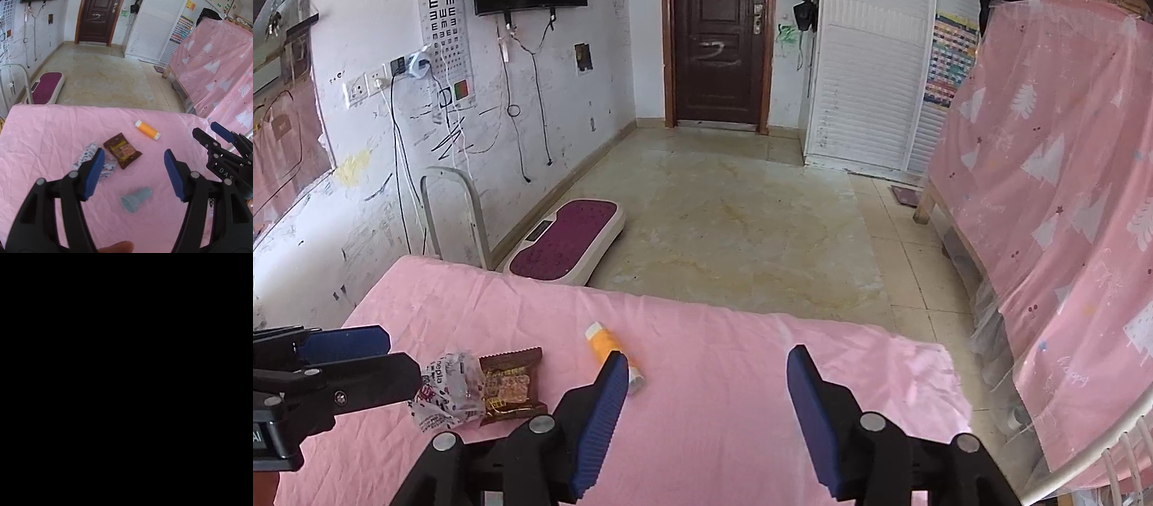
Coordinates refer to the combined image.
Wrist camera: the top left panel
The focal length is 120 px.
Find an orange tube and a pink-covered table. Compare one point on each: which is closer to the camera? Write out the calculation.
Orange tube: pixel (147, 129), depth ≈ 24.4 cm
Pink-covered table: pixel (34, 132), depth ≈ 17.2 cm
Depths: 17.2 < 24.4
Closer: pink-covered table
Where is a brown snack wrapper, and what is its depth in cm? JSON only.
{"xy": [121, 153], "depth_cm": 19.6}
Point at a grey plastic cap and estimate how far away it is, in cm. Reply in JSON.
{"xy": [136, 199], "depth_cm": 14.6}
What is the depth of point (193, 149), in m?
0.262
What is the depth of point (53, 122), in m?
0.198
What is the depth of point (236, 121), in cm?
90.5
